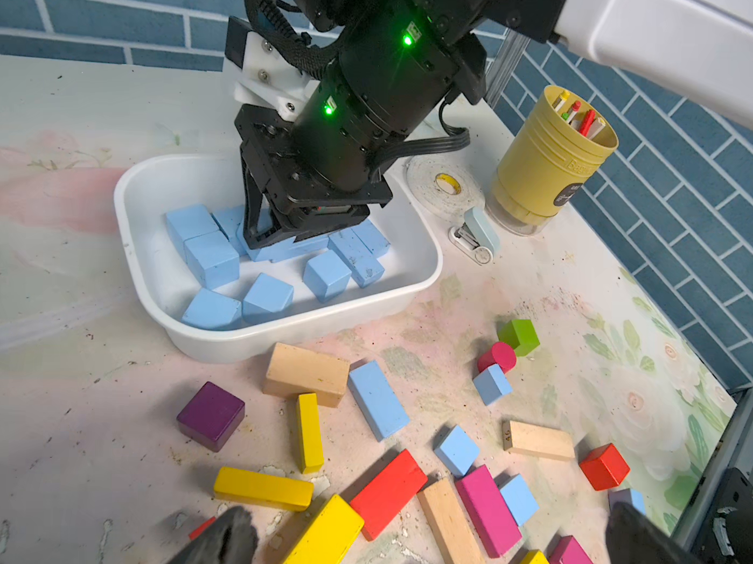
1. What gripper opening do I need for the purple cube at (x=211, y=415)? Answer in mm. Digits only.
34
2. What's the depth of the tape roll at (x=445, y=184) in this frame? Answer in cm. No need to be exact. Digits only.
52
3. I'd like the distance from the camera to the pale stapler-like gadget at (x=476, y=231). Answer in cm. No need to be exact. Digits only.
44
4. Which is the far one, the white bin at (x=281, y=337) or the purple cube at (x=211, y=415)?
white bin
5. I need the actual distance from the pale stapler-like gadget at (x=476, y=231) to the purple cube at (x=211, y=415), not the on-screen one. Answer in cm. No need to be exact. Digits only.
33
